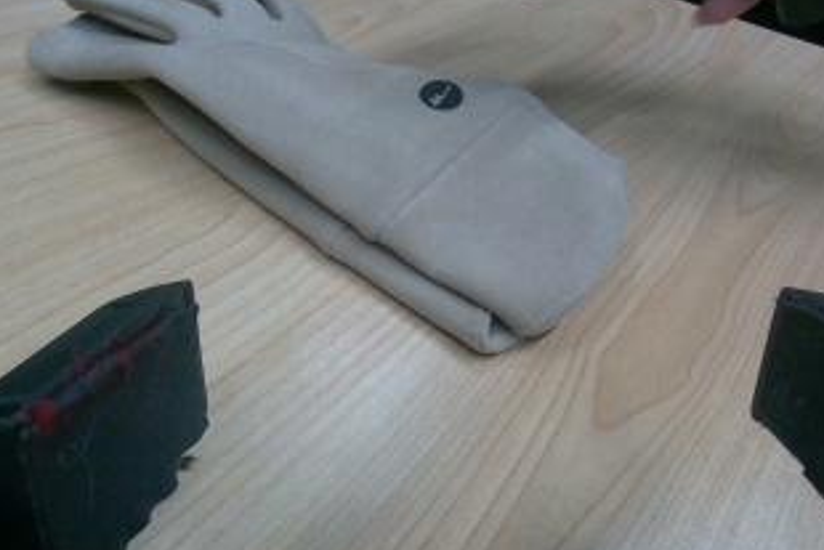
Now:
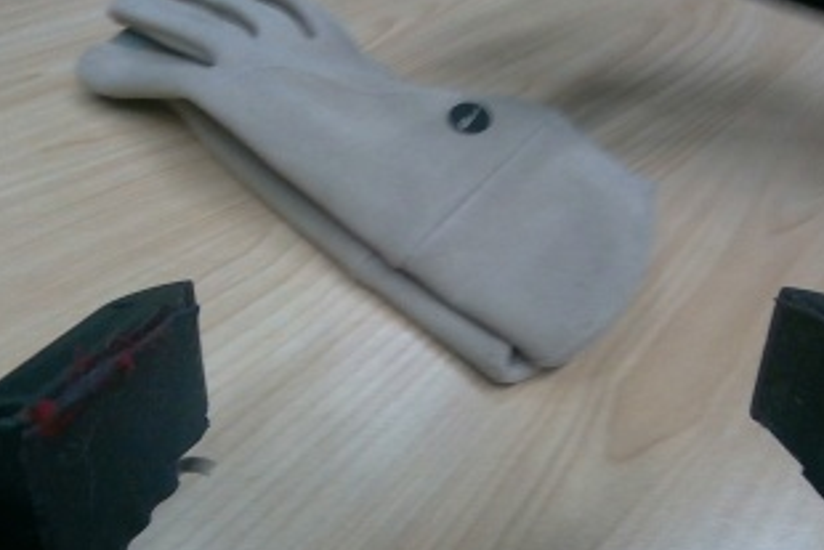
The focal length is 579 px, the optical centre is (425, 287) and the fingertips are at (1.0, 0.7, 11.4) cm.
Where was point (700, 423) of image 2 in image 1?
[684, 389]
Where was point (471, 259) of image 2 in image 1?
[448, 230]
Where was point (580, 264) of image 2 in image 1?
[558, 234]
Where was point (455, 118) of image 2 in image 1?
[428, 94]
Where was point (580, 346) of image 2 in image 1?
[563, 312]
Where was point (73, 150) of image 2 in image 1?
[22, 131]
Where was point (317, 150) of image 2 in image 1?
[286, 123]
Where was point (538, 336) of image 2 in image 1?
[519, 303]
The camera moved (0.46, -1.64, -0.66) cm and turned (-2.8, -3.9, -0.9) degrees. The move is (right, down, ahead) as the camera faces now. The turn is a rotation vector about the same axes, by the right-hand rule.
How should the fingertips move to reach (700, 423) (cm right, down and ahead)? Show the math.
Match in image 1: (684, 389)
Lens distortion: small
With the camera's turn undone = (684, 389) rotated by (2.8, 3.9, 0.9) degrees = (729, 367)
Shift in y = 367 − 423 = -56 px
Pixels from centre = 367 − 287 = 80 px
Depth = (focal length × move down − pixels from centre × move ahead) / shift = (579 × (-1.64) − 80 × (-0.66)) / (-56) = (-949.56 − (-52.8)) / (-56) = -896.76 / (-56) = 16.0 cm
Right of the camera = (x − centre x) × depth / focal length = (700 − 425) × 16.0 / 579 = 7.6 cm
Down from the camera = (y − centre y) × depth / focal length = (423 − 287) × 16.0 / 579 = 3.8 cm
Offset = (right, down, depth) − fingertips = (7.6, 3.8, 16.0) − (1.0, 0.7, 11.4) = (6.6, 3.1, 4.6) cm
Would closing now pinch that exact spot? no
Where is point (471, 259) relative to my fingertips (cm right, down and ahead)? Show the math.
Match in image 1: (448, 230)
Lens distortion: small
With the camera's turn undone = (448, 230) rotated by (2.8, 3.9, 0.9) degrees = (489, 202)
Shift in y = 202 − 259 = -57 px
Pixels from centre = 202 − 287 = -85 px
Depth = (focal length × move down − pixels from centre × move ahead) / shift = (579 × (-1.64) − (-85) × (-0.66)) / (-57) = (-949.56 − 56.1) / (-57) = -1005.66 / (-57) = 17.6 cm
Right of the camera = (x − centre x) × depth / focal length = (471 − 425) × 17.6 / 579 = 1.4 cm
Down from the camera = (y − centre y) × depth / focal length = (259 − 287) × 17.6 / 579 = -0.9 cm
Offset = (right, down, depth) − fingertips = (1.4, -0.9, 17.6) − (1.0, 0.7, 11.4) = (0.4, -1.6, 6.2) cm
Would closing now pinch that exact spot? no
